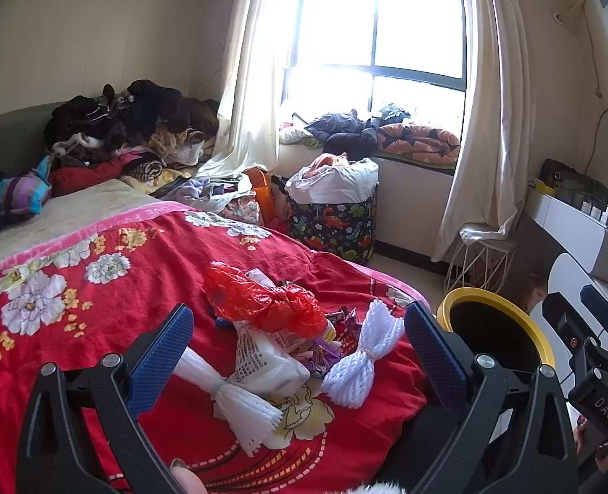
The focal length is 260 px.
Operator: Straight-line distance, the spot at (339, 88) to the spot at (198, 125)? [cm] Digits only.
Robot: 134.7
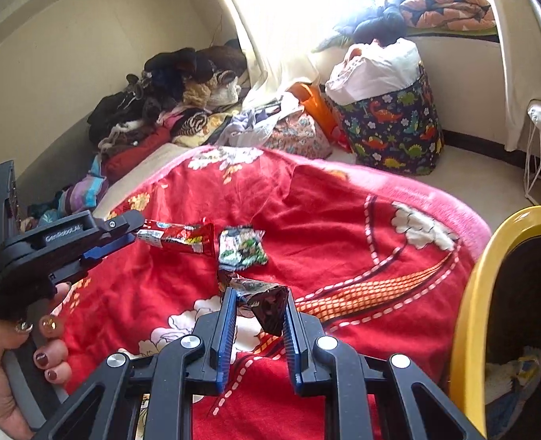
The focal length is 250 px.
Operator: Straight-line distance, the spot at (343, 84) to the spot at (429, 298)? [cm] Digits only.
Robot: 99.0
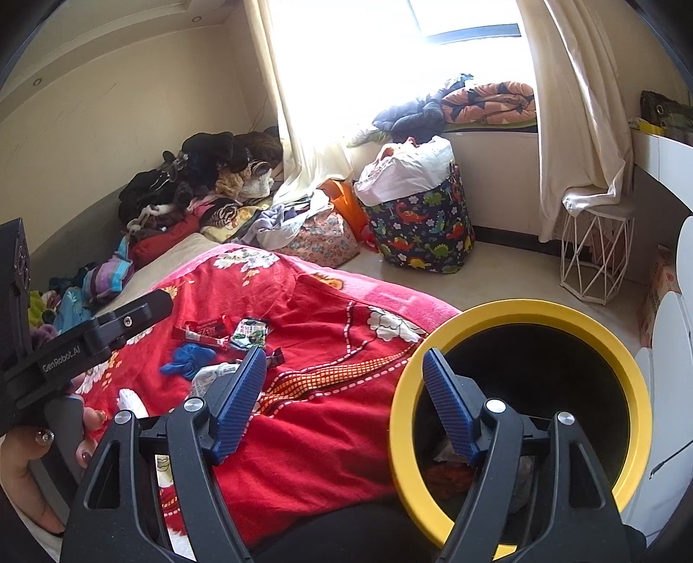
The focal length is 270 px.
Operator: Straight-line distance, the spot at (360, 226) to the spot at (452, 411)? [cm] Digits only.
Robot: 168.3
